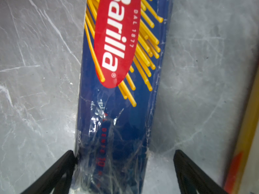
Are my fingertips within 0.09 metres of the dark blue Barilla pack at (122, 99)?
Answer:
yes
